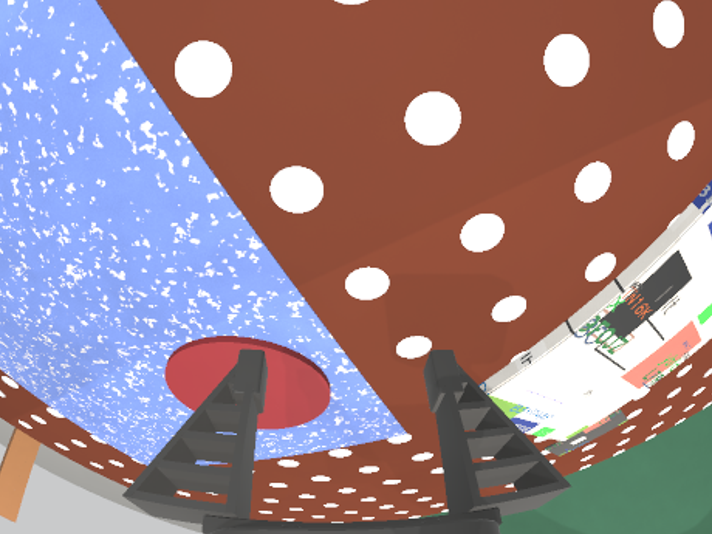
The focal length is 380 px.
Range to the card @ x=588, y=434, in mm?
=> 307 millimetres
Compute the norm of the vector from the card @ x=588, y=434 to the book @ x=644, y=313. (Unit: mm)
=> 209 millimetres
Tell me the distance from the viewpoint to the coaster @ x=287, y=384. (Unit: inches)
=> 7.8 inches
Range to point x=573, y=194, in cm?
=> 13.2 centimetres
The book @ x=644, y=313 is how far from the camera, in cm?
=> 17.1 centimetres
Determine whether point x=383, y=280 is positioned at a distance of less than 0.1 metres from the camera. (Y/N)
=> N
